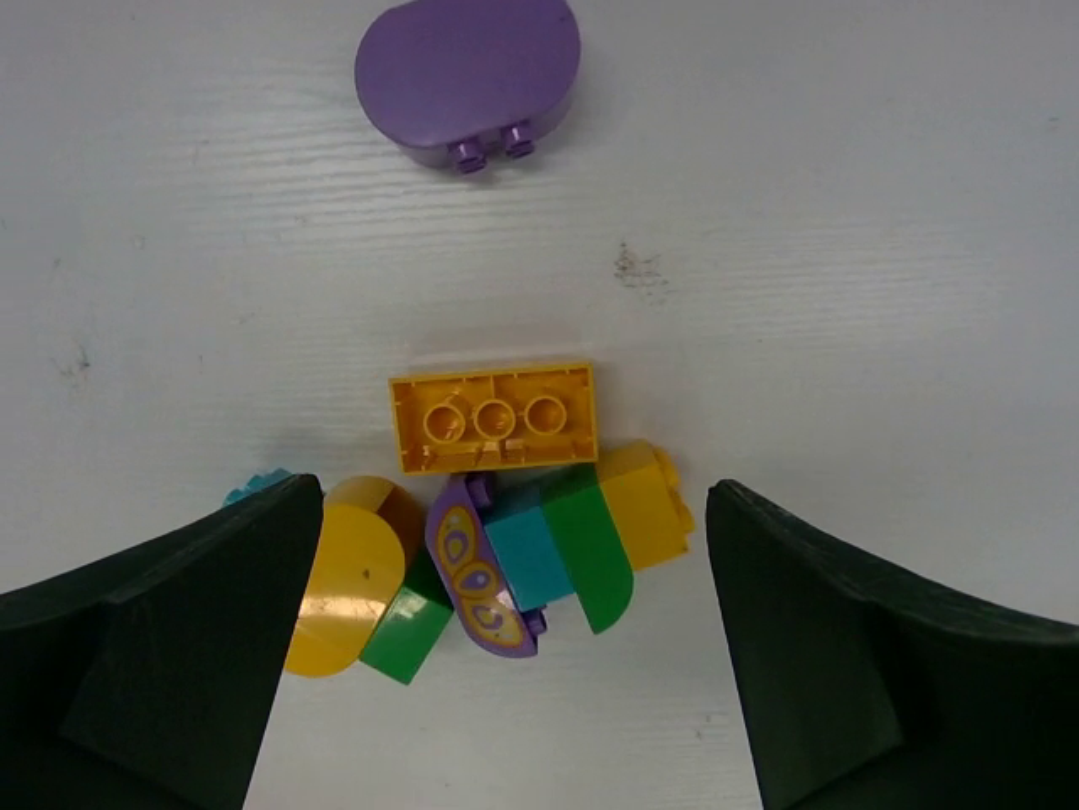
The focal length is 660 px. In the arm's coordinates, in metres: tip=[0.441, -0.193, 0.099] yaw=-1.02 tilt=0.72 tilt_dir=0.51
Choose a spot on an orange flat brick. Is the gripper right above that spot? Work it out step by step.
Orange flat brick: at (493, 417)
Going straight down, the gripper lands at: (510, 437)
Offset right in the picture ≈ -0.005 m
Offset up in the picture ≈ 0.005 m
Picture right, in the arm's axes = (cos(yaw), sin(yaw)) = (cos(-1.02), sin(-1.02)) = (0.523, -0.852)
Picture up, in the arm's axes = (-sin(yaw), cos(yaw)) = (0.852, 0.523)
Move = offset right * picture right + offset up * picture up = -0.005 * (0.523, -0.852) + 0.005 * (0.852, 0.523) = (0.002, 0.007) m
Goal = tip + move = (0.441, -0.193) + (0.002, 0.007) = (0.443, -0.186) m
Distance to move = sqrt(0.002^2 + 0.007^2) = 0.007 m
Lined up (within 0.02 m)? 0.007 < 0.02, so yes
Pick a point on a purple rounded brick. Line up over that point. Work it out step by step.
Purple rounded brick: at (467, 76)
Going straight down, the gripper lands at: (510, 437)
Offset right in the picture ≈ -0.011 m
Offset up in the picture ≈ 0.103 m
Picture right, in the arm's axes = (cos(yaw), sin(yaw)) = (cos(-1.02), sin(-1.02)) = (0.523, -0.852)
Picture up, in the arm's axes = (-sin(yaw), cos(yaw)) = (0.852, 0.523)
Move = offset right * picture right + offset up * picture up = -0.011 * (0.523, -0.852) + 0.103 * (0.852, 0.523) = (0.082, 0.063) m
Goal = tip + move = (0.441, -0.193) + (0.082, 0.063) = (0.523, -0.130) m
Distance to move = sqrt(0.082^2 + 0.063^2) = 0.103 m
Lined up to begin with (within 0.02 m)? 0.103 >= 0.02, so no
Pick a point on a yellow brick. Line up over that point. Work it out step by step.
Yellow brick: at (653, 493)
Going straight down, the gripper lands at: (510, 437)
Offset right in the picture ≈ 0.044 m
Offset up in the picture ≈ -0.016 m
Picture right, in the arm's axes = (cos(yaw), sin(yaw)) = (cos(-1.02), sin(-1.02)) = (0.523, -0.852)
Picture up, in the arm's axes = (-sin(yaw), cos(yaw)) = (0.852, 0.523)
Move = offset right * picture right + offset up * picture up = 0.044 * (0.523, -0.852) + (-0.016) * (0.852, 0.523) = (0.009, -0.046) m
Goal = tip + move = (0.441, -0.193) + (0.009, -0.046) = (0.450, -0.239) m
Distance to move = sqrt(0.009^2 + (-0.046)^2) = 0.047 m
Lined up to begin with (within 0.02 m)? 0.047 >= 0.02, so no
